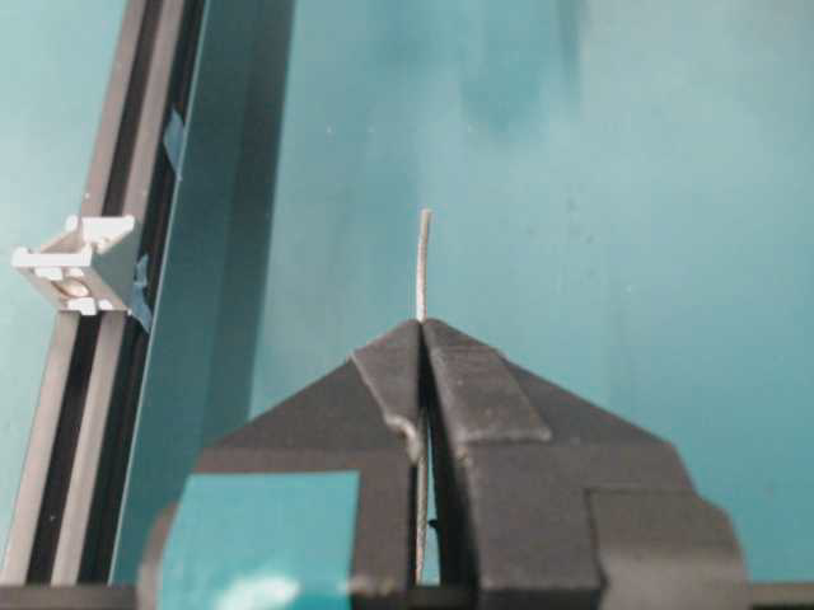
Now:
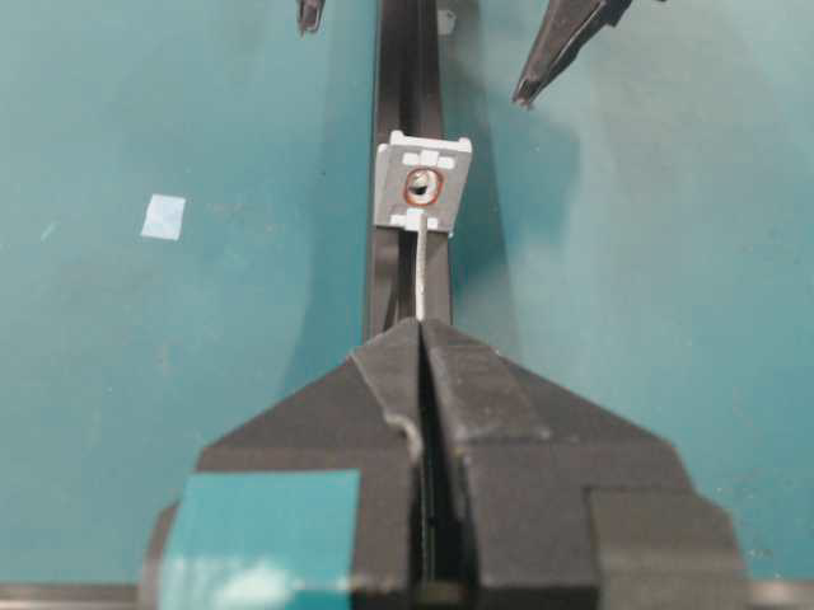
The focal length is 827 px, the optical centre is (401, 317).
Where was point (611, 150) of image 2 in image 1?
[409, 119]
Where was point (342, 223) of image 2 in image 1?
hidden
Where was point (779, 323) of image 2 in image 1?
[540, 321]
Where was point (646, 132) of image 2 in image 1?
[456, 88]
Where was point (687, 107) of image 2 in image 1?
[516, 44]
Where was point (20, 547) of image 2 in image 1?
out of view
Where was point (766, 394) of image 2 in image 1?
hidden
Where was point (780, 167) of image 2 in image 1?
[605, 112]
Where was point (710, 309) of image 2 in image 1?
[468, 311]
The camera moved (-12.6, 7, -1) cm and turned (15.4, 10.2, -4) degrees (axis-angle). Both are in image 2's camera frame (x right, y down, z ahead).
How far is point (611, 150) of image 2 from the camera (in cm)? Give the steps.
Match in image 1: (409, 119)
Lens distortion: small
Corrected for the turn = (409, 119) rotated by (-15.4, -10.2, 4) degrees = (267, 340)
Shift in x = 267 - 611 = -344 px
Pixels from centre = 267 - 401 = -134 px
Depth = (focal length * move right - pixels from centre * move ahead) / shift = (827 * (-12.6) - (-134) * (-1)) / (-344) = (-10420.2 - 134) / (-344) = -10554.2 / (-344) = 30.7 cm
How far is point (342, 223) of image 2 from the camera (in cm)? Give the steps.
Match in image 1: hidden, so can't triangulate
Depth by eye ~ 25.9 cm
